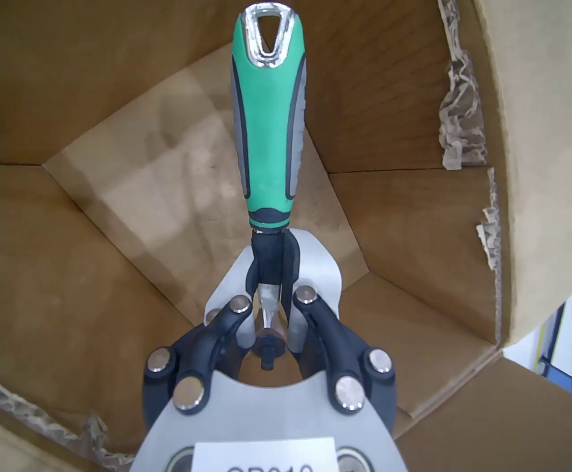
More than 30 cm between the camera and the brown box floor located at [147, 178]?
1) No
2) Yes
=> 1
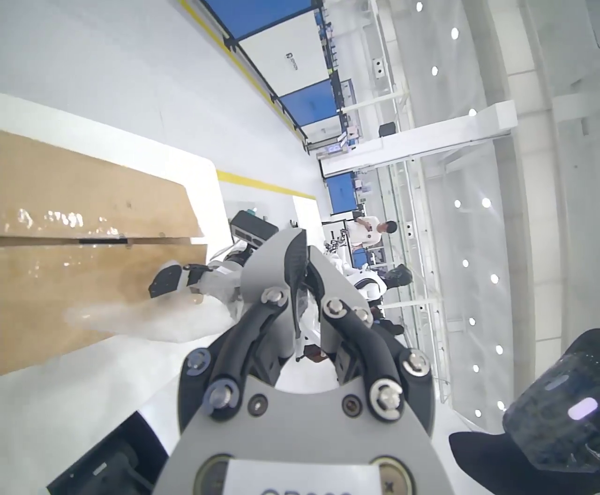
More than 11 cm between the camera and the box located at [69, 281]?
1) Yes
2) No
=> 1
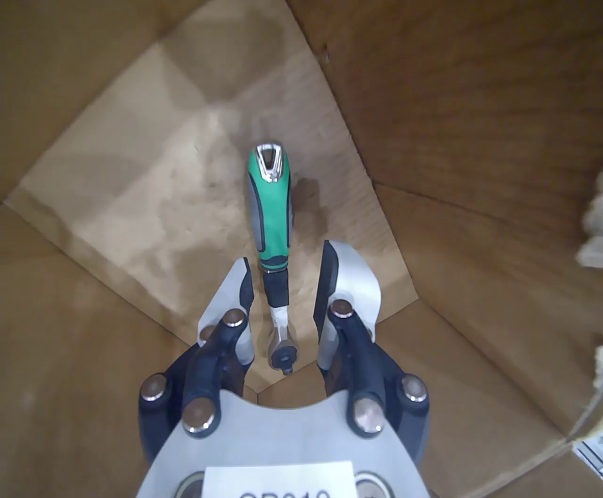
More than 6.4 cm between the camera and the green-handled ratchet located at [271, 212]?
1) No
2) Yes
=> 2
